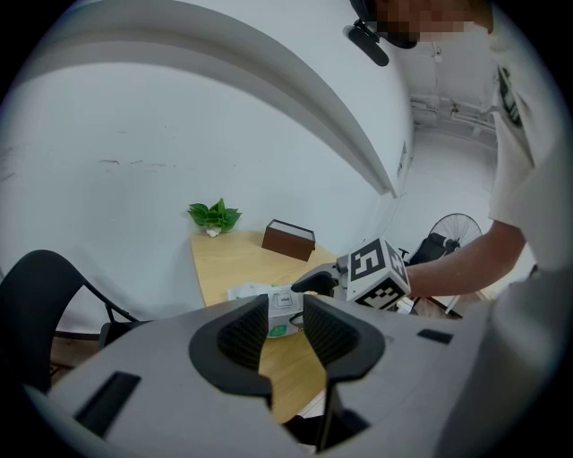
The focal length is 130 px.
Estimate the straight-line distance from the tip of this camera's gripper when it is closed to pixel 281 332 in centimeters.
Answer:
19.0

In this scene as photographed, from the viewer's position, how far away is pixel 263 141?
53.4 cm

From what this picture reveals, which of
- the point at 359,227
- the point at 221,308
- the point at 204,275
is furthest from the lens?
the point at 359,227

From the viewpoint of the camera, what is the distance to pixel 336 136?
797 mm

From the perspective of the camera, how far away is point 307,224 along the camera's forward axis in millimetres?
961

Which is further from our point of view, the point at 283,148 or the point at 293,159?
the point at 293,159

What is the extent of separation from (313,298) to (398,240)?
2967 mm

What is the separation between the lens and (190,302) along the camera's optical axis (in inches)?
23.51

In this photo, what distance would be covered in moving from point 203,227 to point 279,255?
0.34m

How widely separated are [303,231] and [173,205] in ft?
1.81

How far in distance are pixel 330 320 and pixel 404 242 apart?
9.799 ft

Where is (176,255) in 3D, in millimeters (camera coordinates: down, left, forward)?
(117, 481, 487)

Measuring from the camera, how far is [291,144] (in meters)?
0.62

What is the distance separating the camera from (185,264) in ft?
1.72

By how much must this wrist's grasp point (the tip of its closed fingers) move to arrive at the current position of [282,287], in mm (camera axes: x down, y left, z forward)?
(87, 20, 195)

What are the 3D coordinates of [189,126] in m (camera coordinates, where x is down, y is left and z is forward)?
(-0.356, 0.342, 0.342)

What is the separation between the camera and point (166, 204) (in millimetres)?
399

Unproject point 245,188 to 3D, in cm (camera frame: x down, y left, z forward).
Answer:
(-18.0, 18.7, 57.7)

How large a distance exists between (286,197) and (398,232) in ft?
8.51

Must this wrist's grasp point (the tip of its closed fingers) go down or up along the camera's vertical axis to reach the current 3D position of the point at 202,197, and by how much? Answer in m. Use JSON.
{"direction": "up", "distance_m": 0.177}

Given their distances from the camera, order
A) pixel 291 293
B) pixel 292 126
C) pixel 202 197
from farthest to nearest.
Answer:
pixel 292 126 > pixel 202 197 > pixel 291 293

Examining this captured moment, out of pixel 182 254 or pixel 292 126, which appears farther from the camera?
pixel 292 126

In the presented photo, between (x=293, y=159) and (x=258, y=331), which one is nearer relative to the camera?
(x=258, y=331)

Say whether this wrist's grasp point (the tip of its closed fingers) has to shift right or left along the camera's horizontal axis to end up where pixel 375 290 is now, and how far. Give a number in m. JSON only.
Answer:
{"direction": "right", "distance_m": 0.095}

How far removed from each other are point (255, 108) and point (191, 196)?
443 millimetres

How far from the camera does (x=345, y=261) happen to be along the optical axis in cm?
20.3

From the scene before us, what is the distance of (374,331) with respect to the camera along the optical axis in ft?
0.17
